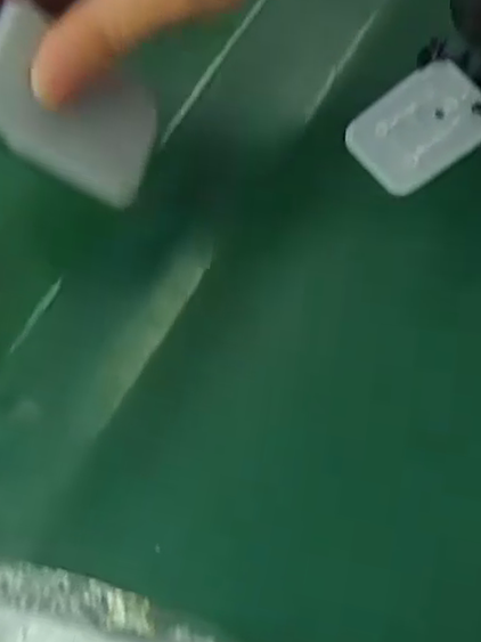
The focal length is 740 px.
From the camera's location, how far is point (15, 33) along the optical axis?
9.46 inches

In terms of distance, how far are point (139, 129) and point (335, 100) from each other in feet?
0.43

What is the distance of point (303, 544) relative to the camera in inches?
12.72

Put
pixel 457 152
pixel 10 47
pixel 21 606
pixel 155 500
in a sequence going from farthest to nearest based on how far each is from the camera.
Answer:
pixel 457 152, pixel 155 500, pixel 21 606, pixel 10 47

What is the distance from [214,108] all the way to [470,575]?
24.7 centimetres

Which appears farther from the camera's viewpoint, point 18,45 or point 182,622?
point 182,622

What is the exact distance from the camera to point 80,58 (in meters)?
0.24

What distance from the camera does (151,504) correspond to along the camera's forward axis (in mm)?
311

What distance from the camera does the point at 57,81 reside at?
0.24 meters

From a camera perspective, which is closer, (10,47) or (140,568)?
(10,47)

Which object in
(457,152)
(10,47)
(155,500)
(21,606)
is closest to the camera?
(10,47)

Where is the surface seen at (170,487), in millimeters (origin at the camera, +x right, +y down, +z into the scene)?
(-30, 72, 322)

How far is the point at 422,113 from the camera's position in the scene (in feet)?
1.15

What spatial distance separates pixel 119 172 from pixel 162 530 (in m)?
0.14

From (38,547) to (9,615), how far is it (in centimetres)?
2.5

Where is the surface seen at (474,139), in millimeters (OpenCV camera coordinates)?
(110, -85, 350)

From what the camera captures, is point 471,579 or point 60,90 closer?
point 60,90

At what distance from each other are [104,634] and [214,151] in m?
0.23

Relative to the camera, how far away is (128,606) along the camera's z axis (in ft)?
0.92

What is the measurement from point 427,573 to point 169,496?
117 millimetres

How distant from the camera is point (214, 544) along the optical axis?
312mm

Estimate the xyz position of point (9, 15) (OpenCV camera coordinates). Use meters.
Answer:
(-0.073, -0.097, 0.239)

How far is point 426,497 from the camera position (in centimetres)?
34.6
